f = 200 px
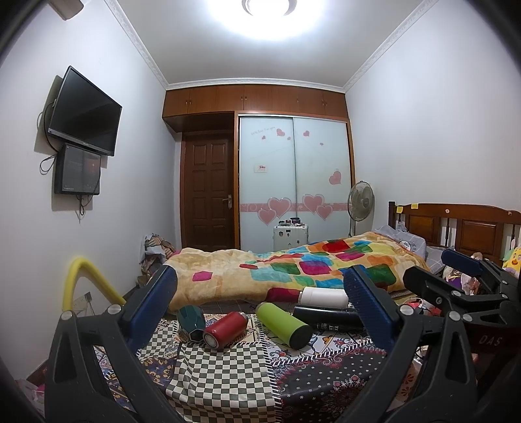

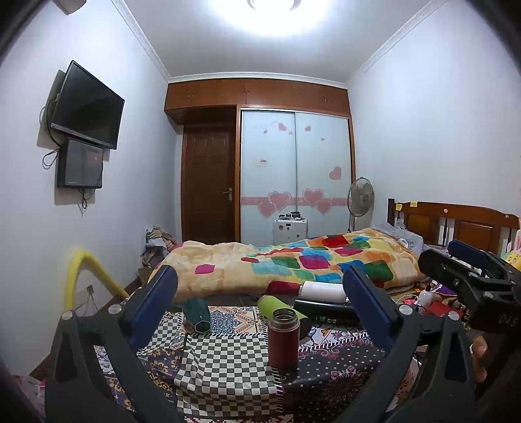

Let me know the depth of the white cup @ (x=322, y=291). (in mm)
522 millimetres
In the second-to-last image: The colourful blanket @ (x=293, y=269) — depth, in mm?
975 millimetres
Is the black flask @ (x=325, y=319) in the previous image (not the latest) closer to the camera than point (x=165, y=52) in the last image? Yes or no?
yes
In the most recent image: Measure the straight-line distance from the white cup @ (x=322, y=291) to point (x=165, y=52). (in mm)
2611 millimetres
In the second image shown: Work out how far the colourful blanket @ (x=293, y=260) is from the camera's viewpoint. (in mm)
1041 millimetres
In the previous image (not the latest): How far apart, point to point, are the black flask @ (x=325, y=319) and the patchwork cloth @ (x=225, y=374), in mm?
268 millimetres
